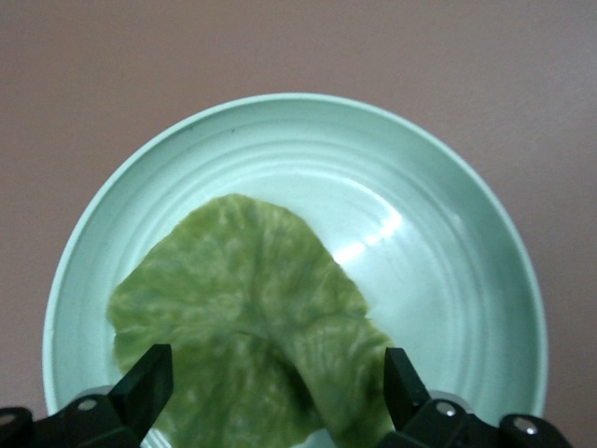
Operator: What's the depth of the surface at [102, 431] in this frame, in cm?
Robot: 9.6 cm, roughly.
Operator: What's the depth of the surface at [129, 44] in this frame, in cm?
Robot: 20.7 cm, roughly.
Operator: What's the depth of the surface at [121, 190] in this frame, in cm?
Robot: 16.6 cm, roughly.
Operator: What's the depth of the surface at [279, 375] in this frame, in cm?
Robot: 15.4 cm, roughly.
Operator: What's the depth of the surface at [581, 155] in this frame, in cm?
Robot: 20.9 cm, roughly.
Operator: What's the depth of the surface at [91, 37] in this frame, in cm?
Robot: 20.6 cm, roughly.
